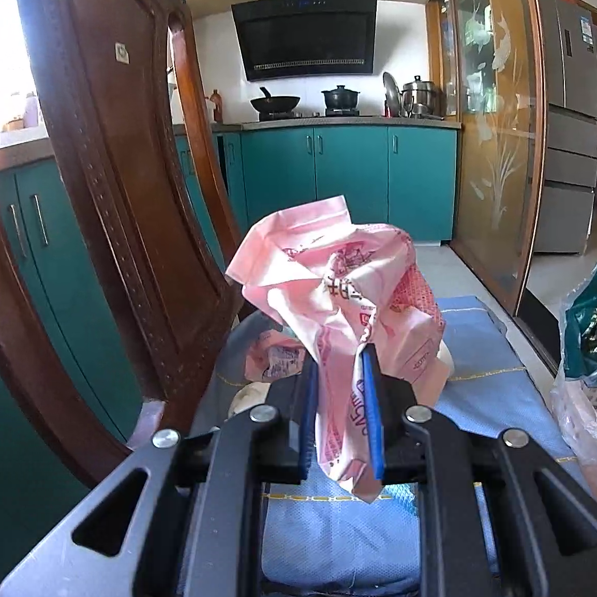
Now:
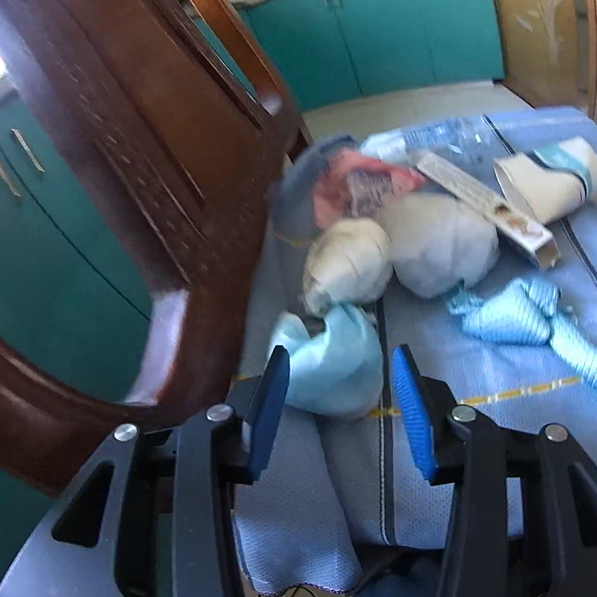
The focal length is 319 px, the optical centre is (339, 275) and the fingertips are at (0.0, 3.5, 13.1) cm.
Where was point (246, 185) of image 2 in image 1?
[207, 335]
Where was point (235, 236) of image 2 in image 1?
[197, 367]
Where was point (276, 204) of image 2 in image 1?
[222, 351]
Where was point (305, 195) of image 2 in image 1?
[242, 350]
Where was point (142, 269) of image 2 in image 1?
[131, 363]
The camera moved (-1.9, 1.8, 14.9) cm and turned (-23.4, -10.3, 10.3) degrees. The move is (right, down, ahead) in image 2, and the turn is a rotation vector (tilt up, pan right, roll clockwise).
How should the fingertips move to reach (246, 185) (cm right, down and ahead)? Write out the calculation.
In image 1: (207, 335)
Lens distortion: too large to triangulate
Depth ~ 21.8 cm
Right of the camera ~ -6.7 cm
Down from the camera ~ -6.5 cm
From the fingertips = (right, down, depth) - fingertips = (-6.7, -6.5, 21.8) - (0.0, 3.5, 13.1) = (-6.7, -10.0, 8.7) cm
Between the fingers? no
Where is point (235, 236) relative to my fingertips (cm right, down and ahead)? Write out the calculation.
In image 1: (197, 367)
Lens distortion: too large to triangulate
Depth ~ 19.0 cm
Right of the camera ~ -6.5 cm
Down from the camera ~ -2.4 cm
From the fingertips = (right, down, depth) - fingertips = (-6.5, -2.4, 19.0) - (0.0, 3.5, 13.1) = (-6.5, -5.9, 5.9) cm
Between the fingers? no
